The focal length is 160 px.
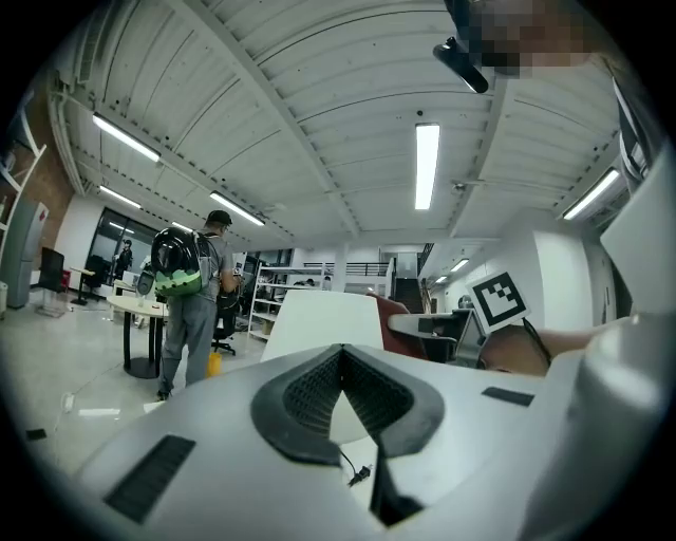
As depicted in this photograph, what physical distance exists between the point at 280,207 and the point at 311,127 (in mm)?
1396

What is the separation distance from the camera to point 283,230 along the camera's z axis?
4.002 meters

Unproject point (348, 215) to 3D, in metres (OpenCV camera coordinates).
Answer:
(0.175, -0.992, 2.860)

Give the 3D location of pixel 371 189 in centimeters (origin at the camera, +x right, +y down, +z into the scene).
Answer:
(50.4, -121.9, 229.0)

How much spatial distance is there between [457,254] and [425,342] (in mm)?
4810

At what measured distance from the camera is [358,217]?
3077mm

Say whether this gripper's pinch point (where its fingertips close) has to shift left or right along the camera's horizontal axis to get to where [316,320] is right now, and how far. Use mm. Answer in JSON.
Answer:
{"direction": "left", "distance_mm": 35}

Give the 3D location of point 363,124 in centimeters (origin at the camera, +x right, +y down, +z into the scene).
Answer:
(26.3, -150.2, 131.1)

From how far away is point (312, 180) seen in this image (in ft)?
7.361

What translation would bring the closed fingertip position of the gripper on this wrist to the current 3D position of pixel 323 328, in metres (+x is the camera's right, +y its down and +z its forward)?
(-0.026, 0.018, 0.073)

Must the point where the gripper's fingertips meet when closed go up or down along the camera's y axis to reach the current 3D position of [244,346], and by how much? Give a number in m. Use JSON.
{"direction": "down", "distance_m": 1.550}

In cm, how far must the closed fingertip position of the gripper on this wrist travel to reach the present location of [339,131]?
204.6

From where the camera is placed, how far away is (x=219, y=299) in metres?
2.114

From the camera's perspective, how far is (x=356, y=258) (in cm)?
650.3

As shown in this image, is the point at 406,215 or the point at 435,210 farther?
the point at 406,215

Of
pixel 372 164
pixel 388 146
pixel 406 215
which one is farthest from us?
pixel 406 215

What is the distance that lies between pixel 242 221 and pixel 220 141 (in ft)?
7.458

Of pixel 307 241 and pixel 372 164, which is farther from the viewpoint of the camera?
pixel 307 241

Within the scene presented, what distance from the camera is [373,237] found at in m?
3.472

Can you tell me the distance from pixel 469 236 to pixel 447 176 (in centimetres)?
167.8

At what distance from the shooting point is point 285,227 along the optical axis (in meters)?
3.840

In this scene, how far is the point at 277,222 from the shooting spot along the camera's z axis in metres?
3.612

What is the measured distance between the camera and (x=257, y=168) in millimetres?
2013

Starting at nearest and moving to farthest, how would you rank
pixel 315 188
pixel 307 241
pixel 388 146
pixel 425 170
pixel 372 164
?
pixel 425 170 → pixel 388 146 → pixel 372 164 → pixel 315 188 → pixel 307 241

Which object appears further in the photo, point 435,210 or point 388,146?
point 435,210

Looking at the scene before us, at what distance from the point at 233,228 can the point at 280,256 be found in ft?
7.130

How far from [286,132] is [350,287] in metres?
6.810
